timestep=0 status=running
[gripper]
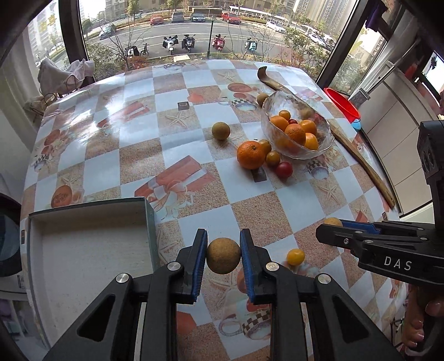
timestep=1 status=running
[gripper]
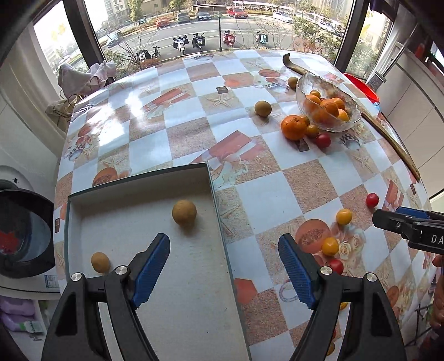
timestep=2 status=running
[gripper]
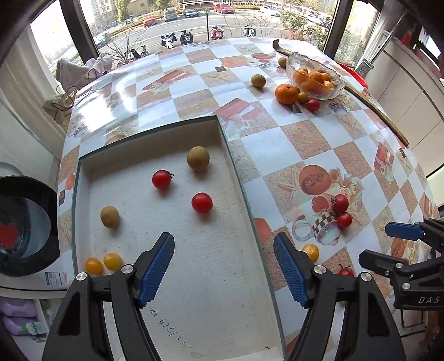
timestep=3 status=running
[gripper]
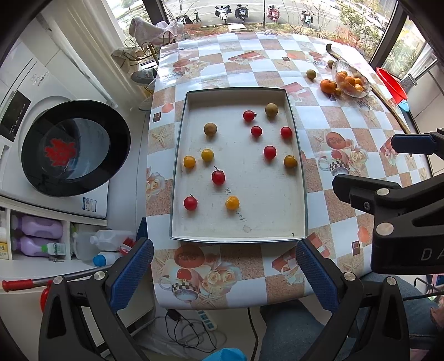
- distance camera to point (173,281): 10.1 inches.
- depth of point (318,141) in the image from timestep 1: 8.7 inches.
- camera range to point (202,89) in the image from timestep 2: 10.5 inches.
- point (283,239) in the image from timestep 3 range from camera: 9.5 inches.
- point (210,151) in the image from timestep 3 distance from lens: 11.4 inches.
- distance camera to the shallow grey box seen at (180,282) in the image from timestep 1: 6.3 inches.
